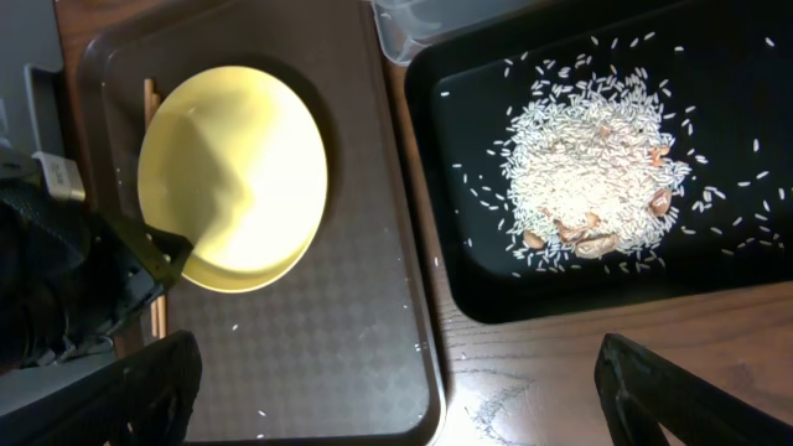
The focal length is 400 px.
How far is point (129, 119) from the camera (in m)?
0.38
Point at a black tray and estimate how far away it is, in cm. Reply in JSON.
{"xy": [725, 74], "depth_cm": 24.9}
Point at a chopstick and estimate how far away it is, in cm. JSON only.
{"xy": [153, 99], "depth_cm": 36.7}
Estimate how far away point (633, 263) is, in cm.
26.7
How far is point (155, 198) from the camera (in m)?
0.37
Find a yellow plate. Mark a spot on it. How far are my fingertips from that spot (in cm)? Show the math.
Where the fingertips would meet: at (392, 369), depth ~ 9.5 cm
Yellow plate: at (232, 167), depth ~ 35.1 cm
Ahead = object depth - fingertip depth = 35.1 - 9.5 = 25.6 cm
Right of the fingertips ~ -14.0 cm
Down from the fingertips ~ -8.2 cm
Total distance = sqrt(ahead**2 + right**2 + down**2) = sqrt(25.6**2 + (-14.0)**2 + (-8.2)**2) = 30.3 cm
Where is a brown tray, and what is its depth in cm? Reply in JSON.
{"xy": [317, 345], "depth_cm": 33.5}
